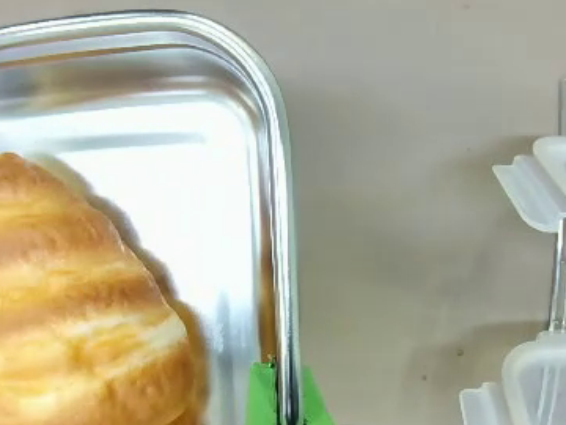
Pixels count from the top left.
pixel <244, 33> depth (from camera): 326 millimetres.
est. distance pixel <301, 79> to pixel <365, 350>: 164 millimetres.
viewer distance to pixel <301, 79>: 326 millimetres.
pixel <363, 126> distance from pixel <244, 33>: 89 millimetres.
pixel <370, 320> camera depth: 331 millimetres.
